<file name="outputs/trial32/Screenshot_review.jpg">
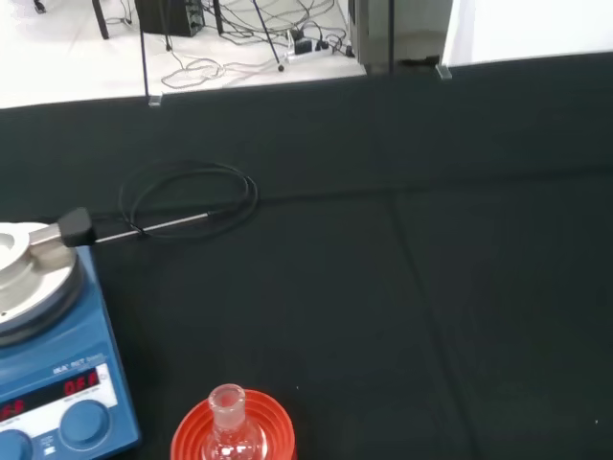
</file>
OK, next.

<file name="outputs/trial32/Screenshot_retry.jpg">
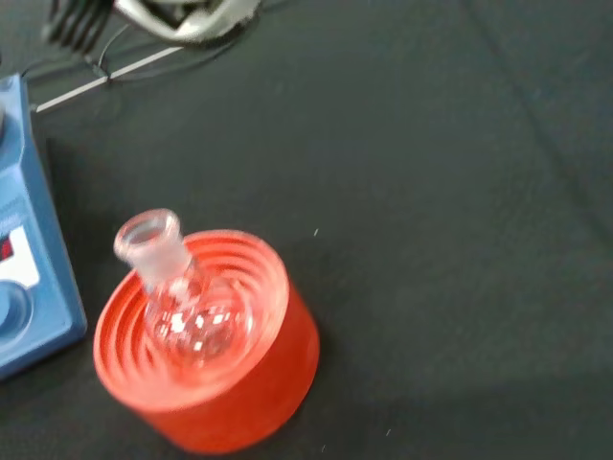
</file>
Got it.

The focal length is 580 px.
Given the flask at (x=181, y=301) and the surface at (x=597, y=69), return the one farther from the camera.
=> the surface at (x=597, y=69)
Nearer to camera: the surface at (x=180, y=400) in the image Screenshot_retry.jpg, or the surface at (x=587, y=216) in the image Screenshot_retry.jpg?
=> the surface at (x=180, y=400) in the image Screenshot_retry.jpg
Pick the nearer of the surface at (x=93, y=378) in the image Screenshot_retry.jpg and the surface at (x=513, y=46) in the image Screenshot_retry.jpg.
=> the surface at (x=93, y=378) in the image Screenshot_retry.jpg
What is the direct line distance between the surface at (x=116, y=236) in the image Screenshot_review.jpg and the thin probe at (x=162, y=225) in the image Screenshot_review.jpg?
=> 5.6 cm
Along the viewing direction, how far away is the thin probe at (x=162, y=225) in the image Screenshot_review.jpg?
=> 73.3 cm
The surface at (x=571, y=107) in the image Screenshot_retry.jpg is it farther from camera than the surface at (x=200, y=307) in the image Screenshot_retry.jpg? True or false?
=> true
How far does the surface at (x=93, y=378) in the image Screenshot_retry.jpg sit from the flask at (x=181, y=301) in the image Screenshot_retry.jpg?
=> 10.3 cm
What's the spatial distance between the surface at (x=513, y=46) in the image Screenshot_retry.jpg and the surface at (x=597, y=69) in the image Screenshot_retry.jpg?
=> 6.1 cm
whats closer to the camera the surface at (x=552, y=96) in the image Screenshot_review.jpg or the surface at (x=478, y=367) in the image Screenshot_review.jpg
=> the surface at (x=478, y=367) in the image Screenshot_review.jpg
